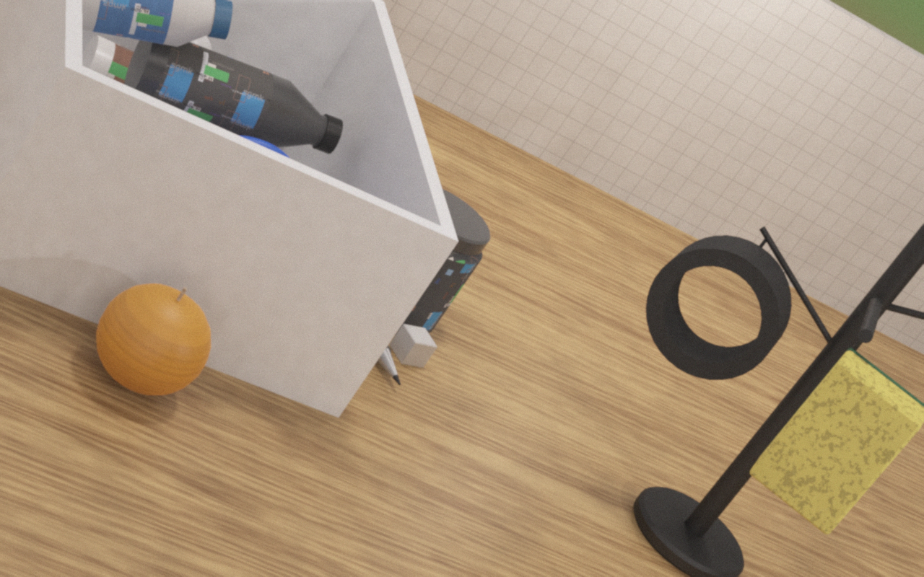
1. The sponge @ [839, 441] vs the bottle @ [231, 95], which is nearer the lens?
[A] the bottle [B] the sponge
[B] the sponge
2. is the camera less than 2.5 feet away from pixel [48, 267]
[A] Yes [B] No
[B] No
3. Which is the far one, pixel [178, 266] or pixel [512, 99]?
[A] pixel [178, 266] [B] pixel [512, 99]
[B] pixel [512, 99]
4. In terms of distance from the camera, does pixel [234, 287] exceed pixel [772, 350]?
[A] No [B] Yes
[A] No
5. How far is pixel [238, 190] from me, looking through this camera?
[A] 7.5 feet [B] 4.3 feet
[B] 4.3 feet
